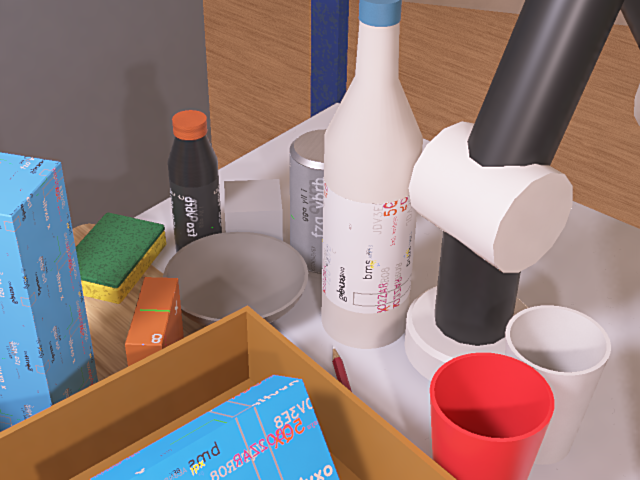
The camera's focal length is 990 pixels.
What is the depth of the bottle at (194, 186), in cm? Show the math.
Real size ≈ 12.1 cm
Endpoints: (187, 110), (199, 238)
Apparent size = √((199 − 187)² + (238 − 110)²) = 129 px
Depth = focal length × real size / apparent size = 990 × 12.1 / 129 = 92.9 cm
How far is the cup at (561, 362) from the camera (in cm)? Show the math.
Real size ≈ 9.1 cm
Endpoints: (546, 305), (578, 427)
Apparent size = √((578 − 546)² + (427 − 305)²) = 126 px
Depth = focal length × real size / apparent size = 990 × 9.1 / 126 = 71.5 cm
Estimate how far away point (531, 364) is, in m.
0.678
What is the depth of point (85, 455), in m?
0.718
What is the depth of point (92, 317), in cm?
86.7
